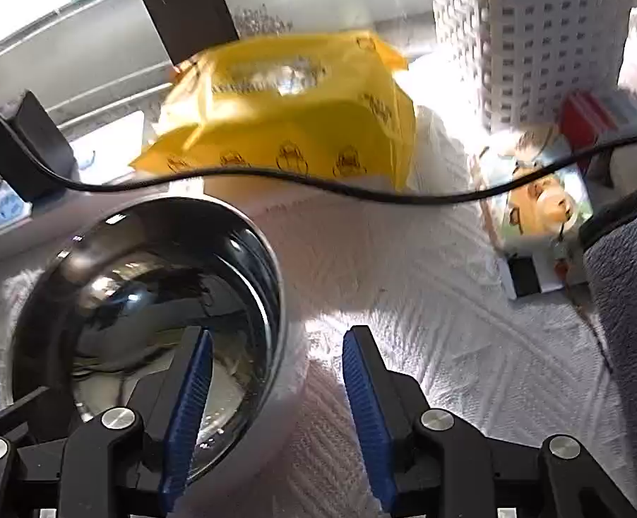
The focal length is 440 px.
* **the spot at pixel (589, 140) z-depth:** 179mm
* **3D distance between the spot at pixel (169, 104) and the spot at pixel (3, 385):** 202mm
* **Distance (the spot at pixel (159, 171), the spot at pixel (2, 20)):** 1980mm
* **the spot at pixel (2, 20) distance to camera:** 1329mm
